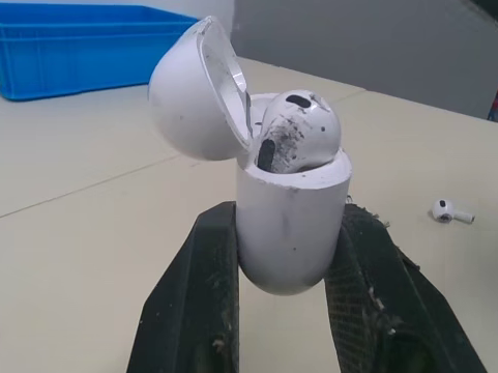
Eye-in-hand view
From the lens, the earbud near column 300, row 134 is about 3 inches away.
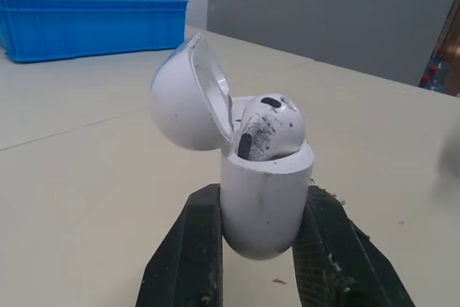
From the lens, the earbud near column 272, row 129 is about 3 inches away.
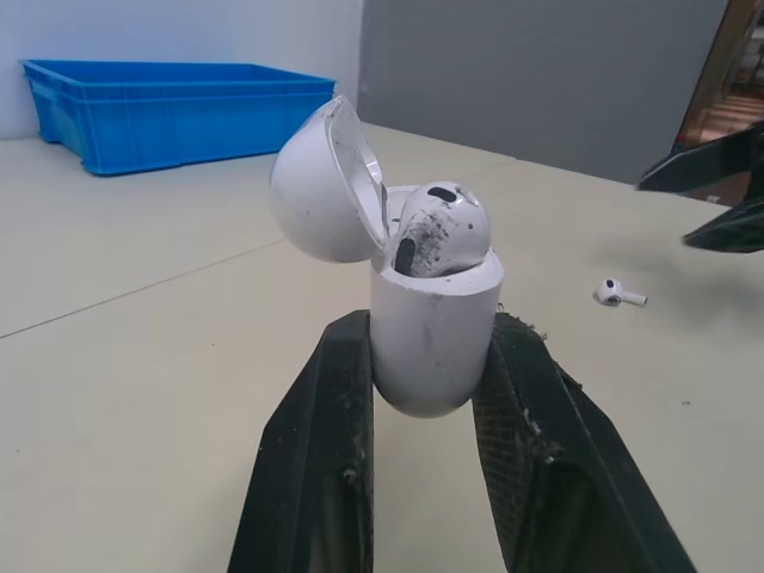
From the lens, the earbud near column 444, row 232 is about 3 inches away.
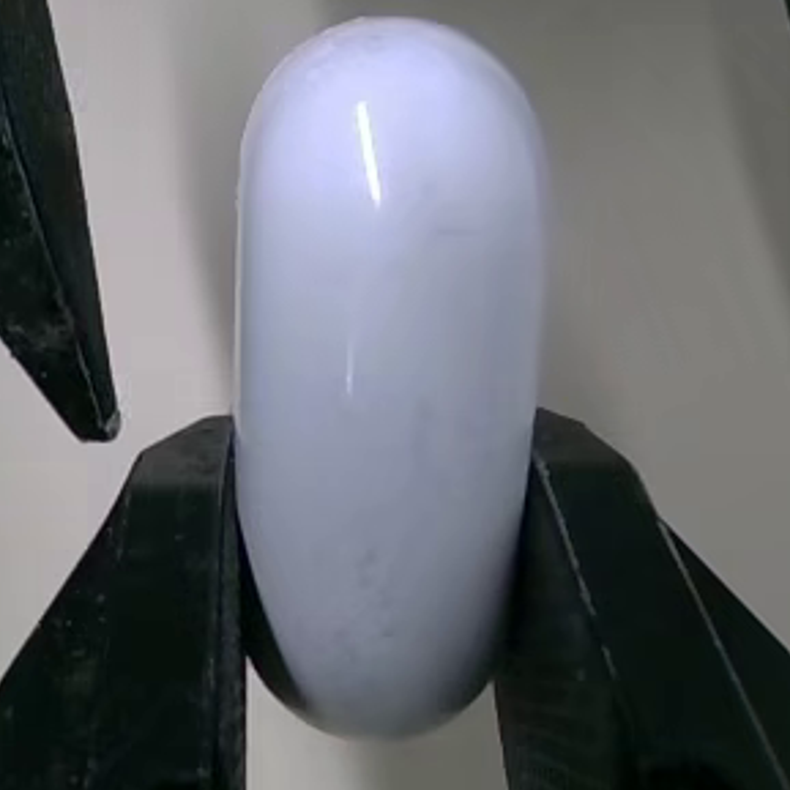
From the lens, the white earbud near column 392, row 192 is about 3 inches away.
